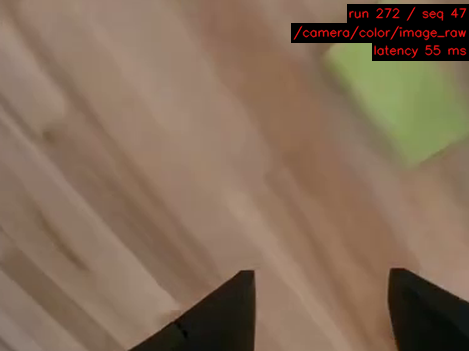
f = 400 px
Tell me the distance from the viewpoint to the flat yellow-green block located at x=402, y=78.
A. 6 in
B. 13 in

A.

